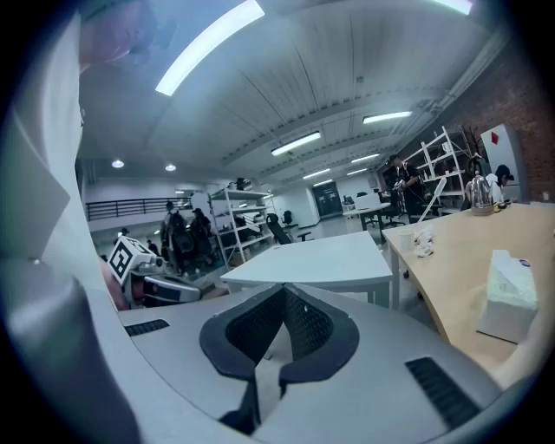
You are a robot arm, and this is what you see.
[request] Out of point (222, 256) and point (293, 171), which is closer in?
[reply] Point (222, 256).
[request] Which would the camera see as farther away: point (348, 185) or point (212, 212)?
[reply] Point (348, 185).
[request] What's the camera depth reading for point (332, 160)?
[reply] ~5.15 m.
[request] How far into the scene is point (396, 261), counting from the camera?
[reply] ~0.58 m.
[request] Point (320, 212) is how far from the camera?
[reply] ~6.10 m.
